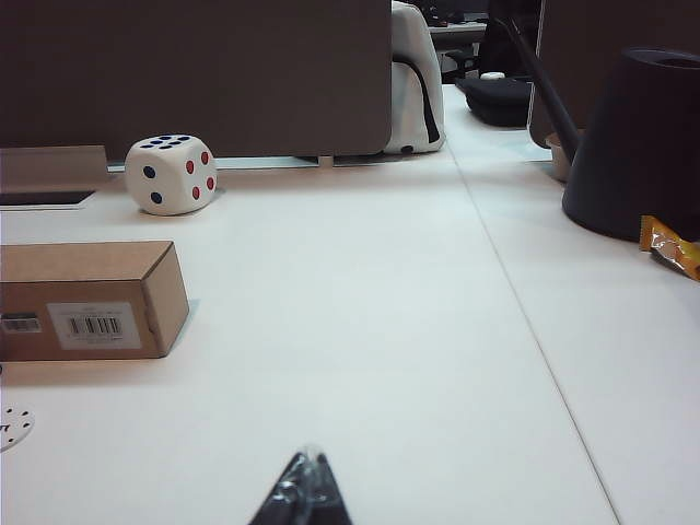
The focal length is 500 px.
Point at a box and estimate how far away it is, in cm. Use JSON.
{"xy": [91, 300], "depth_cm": 34.9}
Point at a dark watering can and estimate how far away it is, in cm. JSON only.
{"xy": [636, 158], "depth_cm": 48.6}
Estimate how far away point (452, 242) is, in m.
0.52
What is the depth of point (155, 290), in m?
0.36
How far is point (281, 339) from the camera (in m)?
0.38
